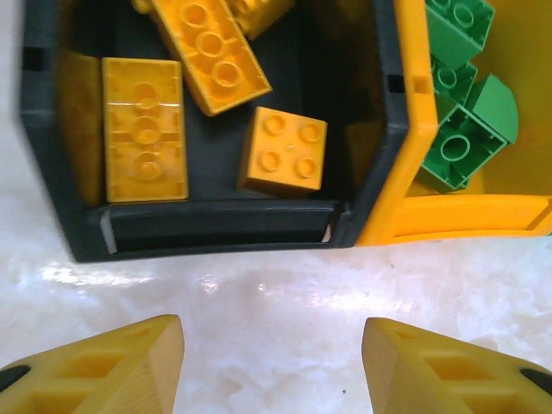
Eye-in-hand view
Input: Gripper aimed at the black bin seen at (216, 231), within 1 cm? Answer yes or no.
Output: no
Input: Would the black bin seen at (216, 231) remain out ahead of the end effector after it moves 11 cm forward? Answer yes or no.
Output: no
